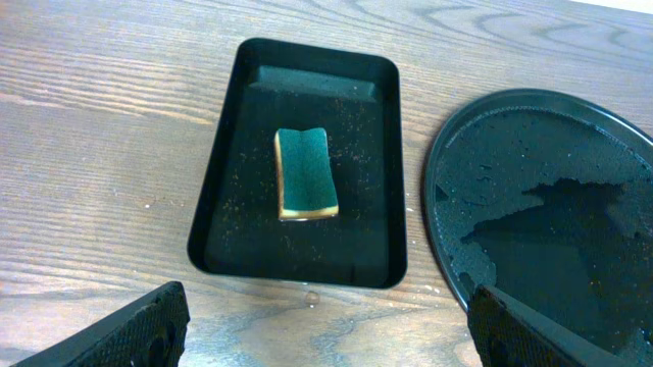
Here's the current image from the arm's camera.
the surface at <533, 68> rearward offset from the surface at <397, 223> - 153 millimeters
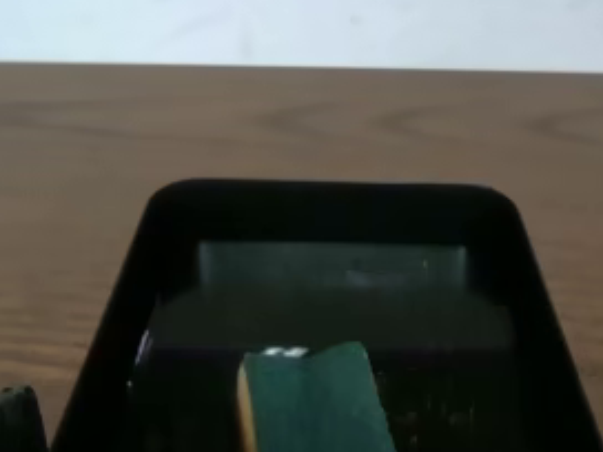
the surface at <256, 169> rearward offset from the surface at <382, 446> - 210 millimeters
